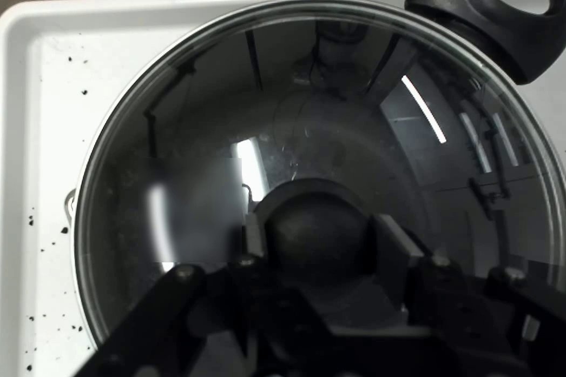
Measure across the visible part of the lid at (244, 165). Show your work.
Real size ≈ 23.1 cm
Edge pixels: (80, 184), (542, 133)
Apparent size = √((542 - 80)² + (184 - 133)²) = 465 px
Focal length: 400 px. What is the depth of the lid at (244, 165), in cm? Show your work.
Distance from the camera = focal length × real size / apparent size = 400 × 23.1 / 465 = 19.9 cm
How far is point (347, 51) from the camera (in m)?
0.21
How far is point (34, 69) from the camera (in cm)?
33.6
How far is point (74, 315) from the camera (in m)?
0.32
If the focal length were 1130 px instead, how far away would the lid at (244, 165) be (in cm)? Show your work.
Distance from the camera = focal length × real size / apparent size = 1130 × 23.1 / 465 = 56.1 cm
